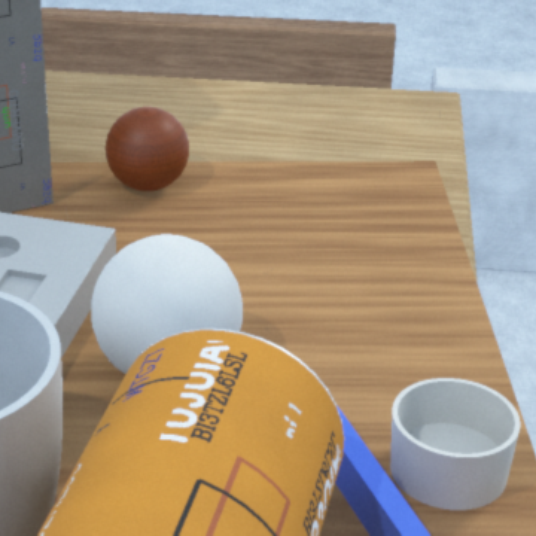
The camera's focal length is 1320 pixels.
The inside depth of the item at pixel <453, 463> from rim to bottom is 18 mm.
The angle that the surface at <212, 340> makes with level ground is 8 deg.
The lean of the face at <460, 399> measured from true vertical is 3 deg.
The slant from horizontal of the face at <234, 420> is 19 deg.
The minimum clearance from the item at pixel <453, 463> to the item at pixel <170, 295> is 64 mm.
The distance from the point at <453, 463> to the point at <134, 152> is 236 mm.
